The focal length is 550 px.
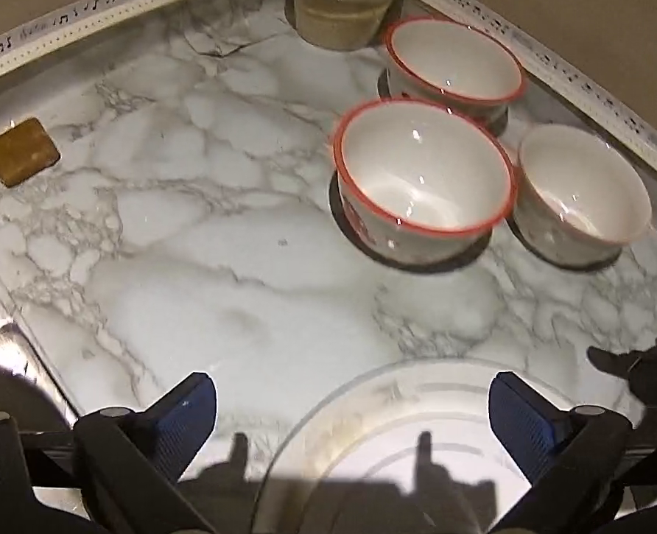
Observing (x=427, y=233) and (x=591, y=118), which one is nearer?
(x=427, y=233)

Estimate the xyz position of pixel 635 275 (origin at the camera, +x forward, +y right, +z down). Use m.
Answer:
(0.402, 0.250, 0.009)

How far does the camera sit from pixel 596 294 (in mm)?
384

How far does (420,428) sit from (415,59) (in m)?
0.316

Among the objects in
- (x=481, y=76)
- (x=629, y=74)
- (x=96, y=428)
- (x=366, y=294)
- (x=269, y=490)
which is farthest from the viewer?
(x=481, y=76)

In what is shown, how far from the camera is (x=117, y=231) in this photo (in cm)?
35.2

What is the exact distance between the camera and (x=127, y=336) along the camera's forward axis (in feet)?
1.029

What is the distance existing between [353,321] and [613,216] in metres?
0.227

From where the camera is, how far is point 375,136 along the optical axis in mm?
376

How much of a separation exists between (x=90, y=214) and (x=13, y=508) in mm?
325

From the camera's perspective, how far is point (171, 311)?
12.90 inches

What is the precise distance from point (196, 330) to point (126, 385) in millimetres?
54

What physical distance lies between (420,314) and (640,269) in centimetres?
20.8

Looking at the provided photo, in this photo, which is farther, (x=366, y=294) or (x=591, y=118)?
(x=591, y=118)

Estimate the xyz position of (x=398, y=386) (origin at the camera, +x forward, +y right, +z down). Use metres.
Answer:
(0.287, 0.037, 0.063)

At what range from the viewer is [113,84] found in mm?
432

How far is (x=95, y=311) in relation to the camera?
1.043 feet

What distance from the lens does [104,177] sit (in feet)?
1.232

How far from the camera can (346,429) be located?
0.275 meters

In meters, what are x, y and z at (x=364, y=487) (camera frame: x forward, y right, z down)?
(0.272, 0.018, 0.115)

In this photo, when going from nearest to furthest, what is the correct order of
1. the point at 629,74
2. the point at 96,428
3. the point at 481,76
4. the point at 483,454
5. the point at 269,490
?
the point at 96,428, the point at 269,490, the point at 483,454, the point at 629,74, the point at 481,76

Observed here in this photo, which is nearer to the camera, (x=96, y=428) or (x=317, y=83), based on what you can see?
(x=96, y=428)

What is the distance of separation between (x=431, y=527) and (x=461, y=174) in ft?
0.780
